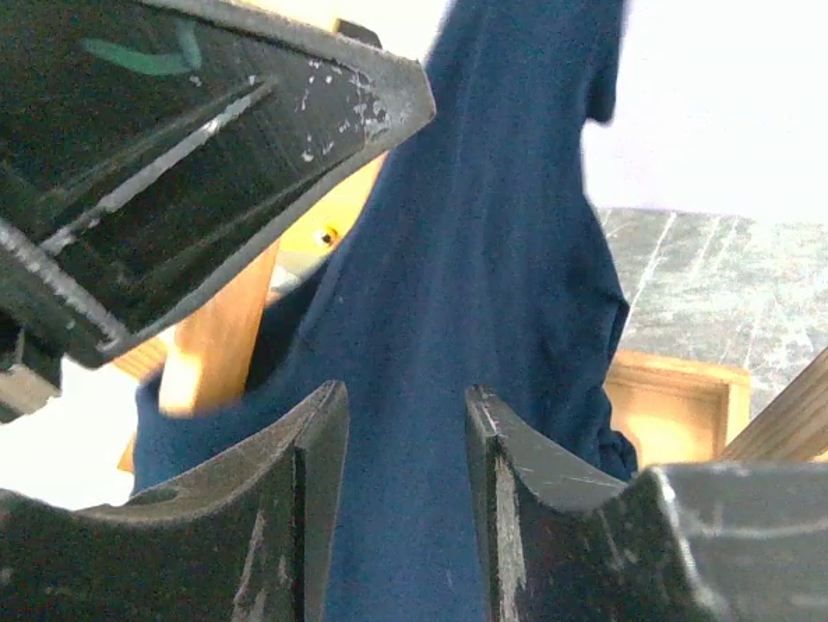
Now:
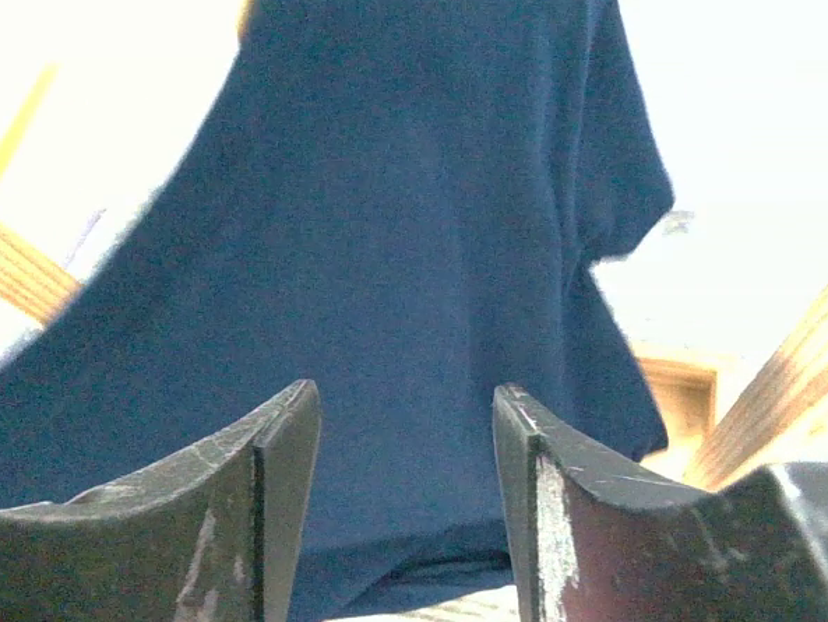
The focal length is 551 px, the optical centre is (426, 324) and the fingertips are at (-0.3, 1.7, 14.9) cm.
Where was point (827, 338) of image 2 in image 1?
out of view
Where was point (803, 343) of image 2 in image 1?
out of view
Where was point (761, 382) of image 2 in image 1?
[790, 398]
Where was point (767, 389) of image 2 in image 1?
[796, 407]
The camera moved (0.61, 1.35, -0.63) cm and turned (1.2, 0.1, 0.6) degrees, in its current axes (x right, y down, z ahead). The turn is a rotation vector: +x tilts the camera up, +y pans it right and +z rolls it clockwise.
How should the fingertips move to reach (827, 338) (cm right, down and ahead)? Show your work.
In image 1: out of view, so can't triangulate
Depth ~ 20.9 cm
Right of the camera ~ 15.4 cm
Down from the camera ~ 0.6 cm
Offset = (right, down, depth) - fingertips = (15.4, 0.6, 20.9) - (-0.3, 1.7, 14.9) = (15.7, -1.1, 6.0) cm
Between the fingers? no
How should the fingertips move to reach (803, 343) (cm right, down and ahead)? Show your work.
In image 1: out of view, so can't triangulate
Depth ~ 23.3 cm
Right of the camera ~ 16.2 cm
Down from the camera ~ 0.8 cm
Offset = (right, down, depth) - fingertips = (16.2, 0.8, 23.3) - (-0.3, 1.7, 14.9) = (16.5, -0.9, 8.4) cm
Between the fingers? no
